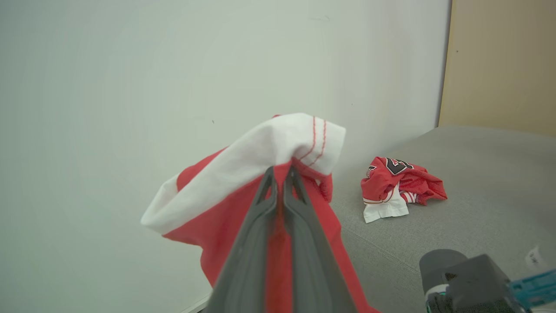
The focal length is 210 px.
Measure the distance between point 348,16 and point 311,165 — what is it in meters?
0.803

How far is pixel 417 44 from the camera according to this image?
100.1 cm

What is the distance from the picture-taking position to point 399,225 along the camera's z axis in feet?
1.550

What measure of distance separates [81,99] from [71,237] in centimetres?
28.8

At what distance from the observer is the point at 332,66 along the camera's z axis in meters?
0.727

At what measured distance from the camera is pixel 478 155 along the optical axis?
671 millimetres

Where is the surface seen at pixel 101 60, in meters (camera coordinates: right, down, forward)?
(-0.342, -0.204, 0.384)

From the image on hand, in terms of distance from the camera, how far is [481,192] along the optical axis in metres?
0.512

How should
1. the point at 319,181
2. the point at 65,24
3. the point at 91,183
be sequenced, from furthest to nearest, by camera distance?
the point at 91,183 → the point at 65,24 → the point at 319,181

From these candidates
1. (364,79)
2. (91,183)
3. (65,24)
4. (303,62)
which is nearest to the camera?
(65,24)

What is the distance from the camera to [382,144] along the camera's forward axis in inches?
40.58

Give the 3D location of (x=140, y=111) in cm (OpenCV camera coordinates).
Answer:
(-30.1, -11.9, 44.5)

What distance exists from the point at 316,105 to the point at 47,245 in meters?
0.787

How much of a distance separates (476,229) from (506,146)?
1.698 ft

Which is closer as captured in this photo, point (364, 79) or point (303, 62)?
point (303, 62)

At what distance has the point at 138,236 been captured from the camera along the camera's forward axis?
500 mm

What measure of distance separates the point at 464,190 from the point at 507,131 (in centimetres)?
52.9

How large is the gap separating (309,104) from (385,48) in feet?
1.517

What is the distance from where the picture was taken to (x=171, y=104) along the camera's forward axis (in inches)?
18.77

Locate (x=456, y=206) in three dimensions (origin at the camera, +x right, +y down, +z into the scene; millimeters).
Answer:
(422, 96, 486)

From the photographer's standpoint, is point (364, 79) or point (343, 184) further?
point (364, 79)

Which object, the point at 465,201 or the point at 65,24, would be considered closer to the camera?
the point at 65,24

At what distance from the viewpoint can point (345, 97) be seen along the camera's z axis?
2.640 ft
